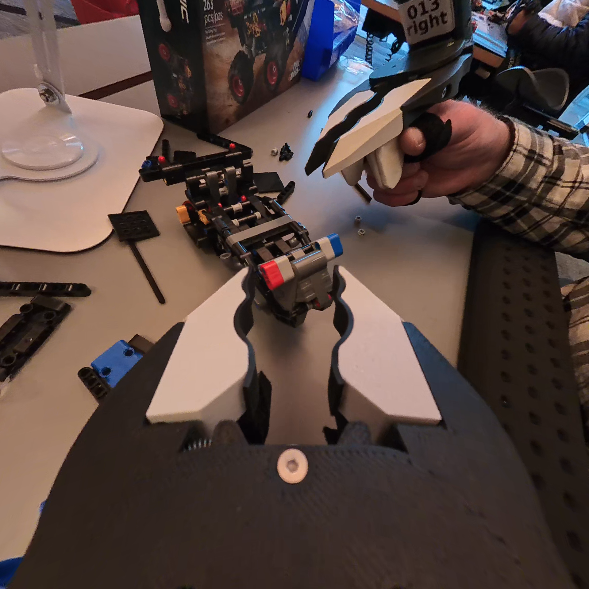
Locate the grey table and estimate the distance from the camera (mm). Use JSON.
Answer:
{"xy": [398, 286], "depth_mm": 257}

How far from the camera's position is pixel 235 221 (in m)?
0.181

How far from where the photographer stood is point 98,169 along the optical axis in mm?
250

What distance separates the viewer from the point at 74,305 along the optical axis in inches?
7.29

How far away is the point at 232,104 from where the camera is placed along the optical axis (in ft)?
1.052

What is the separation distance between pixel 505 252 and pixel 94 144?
0.471 m

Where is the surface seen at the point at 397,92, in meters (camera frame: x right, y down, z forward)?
(0.077, -0.151, 0.184)

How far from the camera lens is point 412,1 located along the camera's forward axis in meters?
0.190

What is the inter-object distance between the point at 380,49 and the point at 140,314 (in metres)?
2.831

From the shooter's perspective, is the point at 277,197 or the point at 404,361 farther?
the point at 277,197

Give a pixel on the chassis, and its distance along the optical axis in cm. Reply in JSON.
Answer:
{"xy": [242, 223], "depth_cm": 18.4}

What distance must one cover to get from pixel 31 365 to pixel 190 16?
12.46 inches

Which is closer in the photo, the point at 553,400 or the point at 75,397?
the point at 75,397

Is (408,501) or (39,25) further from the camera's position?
(39,25)

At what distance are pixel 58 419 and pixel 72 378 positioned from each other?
24mm

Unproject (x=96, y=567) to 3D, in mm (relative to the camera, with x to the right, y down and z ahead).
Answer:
(-30, 42, 38)

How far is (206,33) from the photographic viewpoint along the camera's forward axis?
0.238 metres

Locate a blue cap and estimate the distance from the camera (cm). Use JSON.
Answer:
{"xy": [334, 244], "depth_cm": 15.1}

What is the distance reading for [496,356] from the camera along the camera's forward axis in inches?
8.40

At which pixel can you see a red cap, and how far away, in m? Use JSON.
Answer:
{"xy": [271, 272], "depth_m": 0.135}

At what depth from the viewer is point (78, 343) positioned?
0.173 metres
